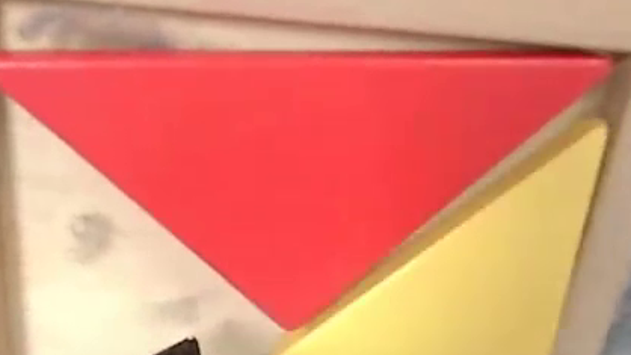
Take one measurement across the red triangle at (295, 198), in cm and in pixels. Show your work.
Real size ~ 5.1 cm
Edges: (295, 52), (295, 327)
Size in the image = 327 - 52 = 275 px
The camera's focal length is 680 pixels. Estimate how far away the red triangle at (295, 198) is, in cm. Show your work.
Distance = focal length * real size / size in the image = 680 * 5.1 / 275 = 12.6 cm
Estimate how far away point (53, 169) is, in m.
0.121
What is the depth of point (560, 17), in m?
0.107
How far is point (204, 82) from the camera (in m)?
0.108
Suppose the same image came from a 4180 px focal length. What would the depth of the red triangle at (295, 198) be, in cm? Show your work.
Distance = focal length * real size / size in the image = 4180 * 5.1 / 275 = 77.5 cm
